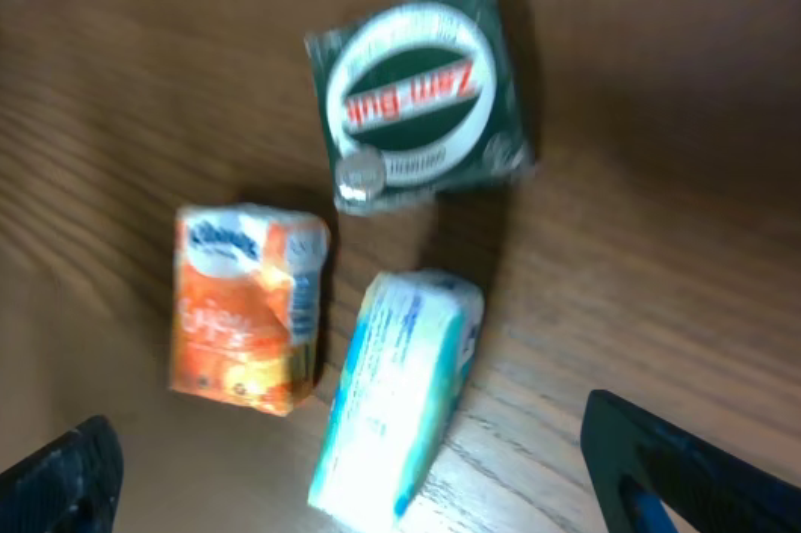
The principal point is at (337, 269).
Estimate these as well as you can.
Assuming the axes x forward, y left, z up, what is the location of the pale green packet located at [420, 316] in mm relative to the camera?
(134, -23, -13)
